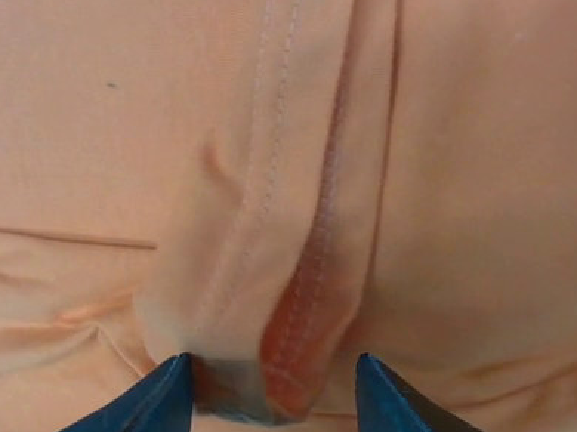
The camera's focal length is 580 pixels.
How far must the jaws travel forward to reach the level of the orange cloth @ (274, 157)?
It's 0.040 metres.

